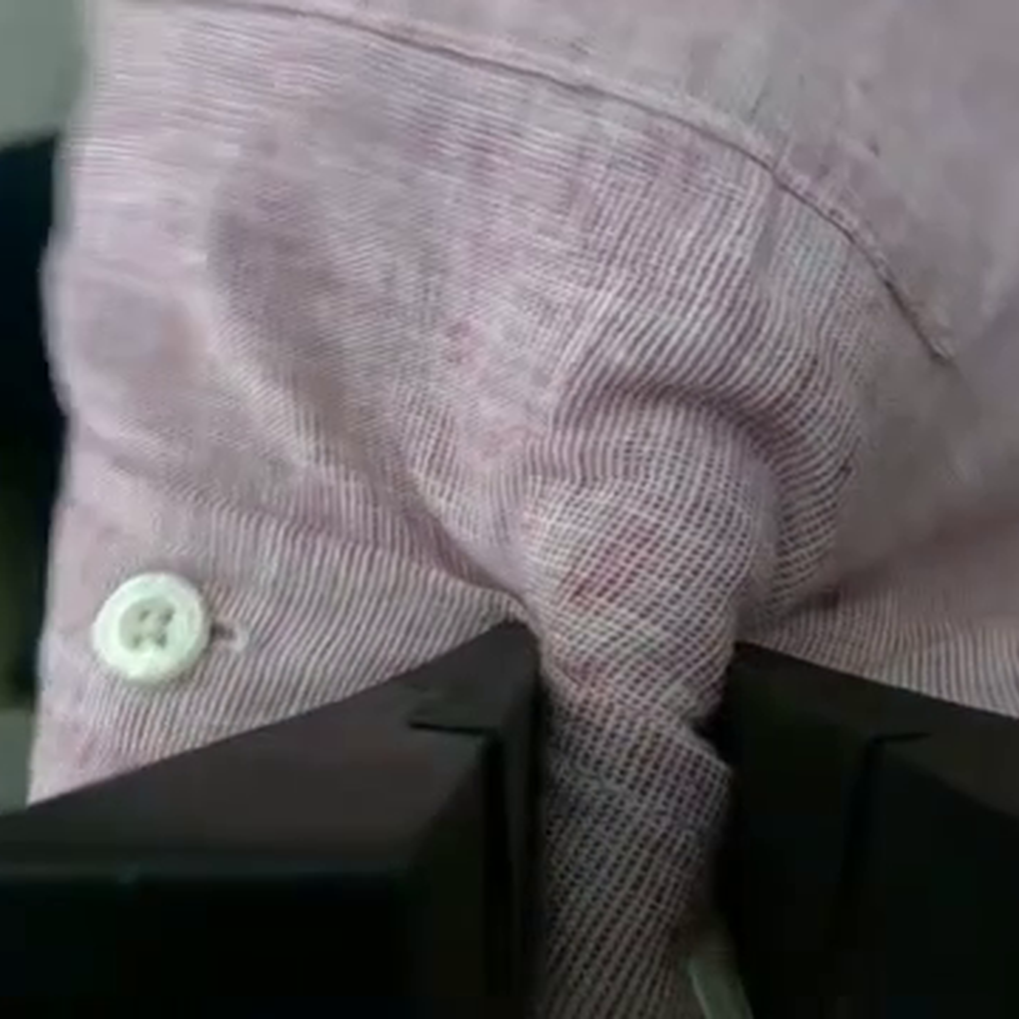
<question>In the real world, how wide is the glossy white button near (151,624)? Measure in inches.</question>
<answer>Just about 0.5 in.</answer>
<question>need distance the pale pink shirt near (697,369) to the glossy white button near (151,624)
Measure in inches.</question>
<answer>2.5 in or so.</answer>
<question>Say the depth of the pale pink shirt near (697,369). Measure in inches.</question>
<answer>I'd estimate 3.5 in.</answer>
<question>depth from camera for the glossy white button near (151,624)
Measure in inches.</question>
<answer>Roughly 3.9 in from the viewpoint.</answer>
